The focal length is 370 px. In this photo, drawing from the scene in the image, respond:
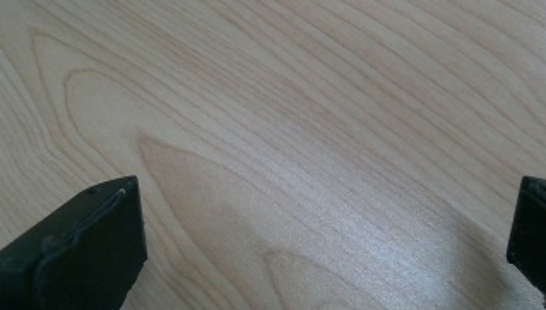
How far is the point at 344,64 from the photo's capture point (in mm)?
135

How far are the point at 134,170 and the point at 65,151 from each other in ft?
0.083

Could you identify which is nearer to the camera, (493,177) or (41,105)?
(493,177)

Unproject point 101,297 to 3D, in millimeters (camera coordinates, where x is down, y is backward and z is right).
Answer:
(27, -71, -32)

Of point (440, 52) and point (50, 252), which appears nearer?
point (50, 252)

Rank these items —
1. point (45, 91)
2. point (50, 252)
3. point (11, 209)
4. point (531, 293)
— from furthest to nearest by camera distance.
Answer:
point (45, 91) → point (11, 209) → point (531, 293) → point (50, 252)

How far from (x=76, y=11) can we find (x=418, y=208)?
15.2cm

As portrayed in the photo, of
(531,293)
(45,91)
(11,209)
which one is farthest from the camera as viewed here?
(45,91)

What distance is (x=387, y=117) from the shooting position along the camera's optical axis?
12.4 cm

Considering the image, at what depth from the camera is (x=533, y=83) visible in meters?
0.126

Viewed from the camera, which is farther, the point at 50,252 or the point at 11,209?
the point at 11,209

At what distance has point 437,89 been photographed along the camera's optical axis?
0.127 meters

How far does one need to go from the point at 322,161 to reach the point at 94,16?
111 millimetres

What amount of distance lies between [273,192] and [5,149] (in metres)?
0.092

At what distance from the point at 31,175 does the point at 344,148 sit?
102 millimetres

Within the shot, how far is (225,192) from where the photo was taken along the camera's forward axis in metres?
0.116

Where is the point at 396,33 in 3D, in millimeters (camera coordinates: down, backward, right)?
(-46, -140, 47)

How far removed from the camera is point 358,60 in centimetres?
13.5

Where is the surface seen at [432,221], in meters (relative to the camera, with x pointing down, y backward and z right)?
(0.020, -0.107, 0.047)

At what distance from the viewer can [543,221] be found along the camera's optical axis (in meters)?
0.072

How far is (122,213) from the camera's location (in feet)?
0.256

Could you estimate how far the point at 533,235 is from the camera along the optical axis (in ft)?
0.245

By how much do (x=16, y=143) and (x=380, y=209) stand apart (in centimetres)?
12.2
